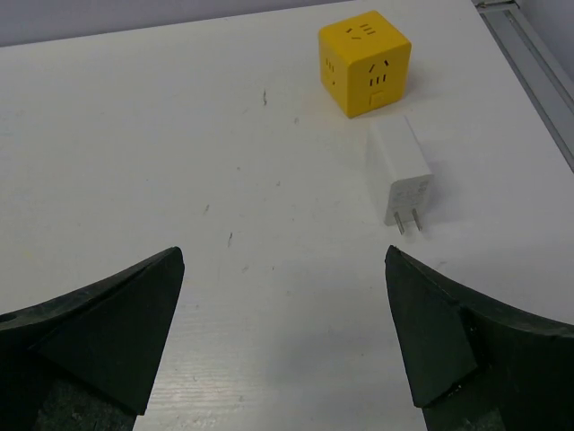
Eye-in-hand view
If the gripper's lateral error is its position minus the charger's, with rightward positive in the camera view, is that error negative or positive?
negative
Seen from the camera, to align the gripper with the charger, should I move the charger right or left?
left
